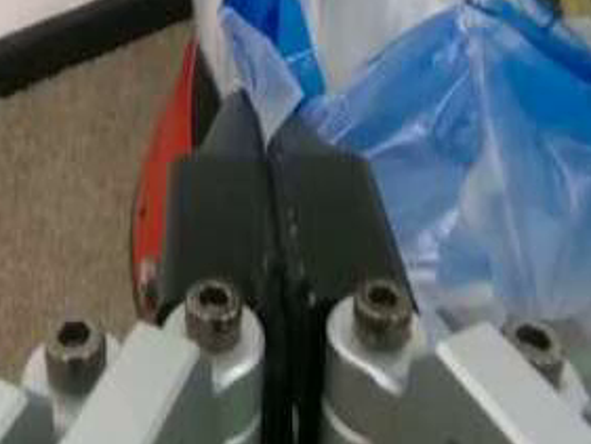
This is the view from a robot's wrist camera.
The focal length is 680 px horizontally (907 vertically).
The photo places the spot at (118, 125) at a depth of 553 mm.
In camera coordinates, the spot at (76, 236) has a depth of 516 mm.
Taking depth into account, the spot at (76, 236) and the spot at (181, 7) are 177 mm apart.
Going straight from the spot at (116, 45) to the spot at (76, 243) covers 138 mm.
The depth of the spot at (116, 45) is 568 mm.
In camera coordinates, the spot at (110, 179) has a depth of 537 mm.
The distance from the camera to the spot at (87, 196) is 528 mm.
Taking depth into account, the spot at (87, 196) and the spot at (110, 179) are 21 mm apart.
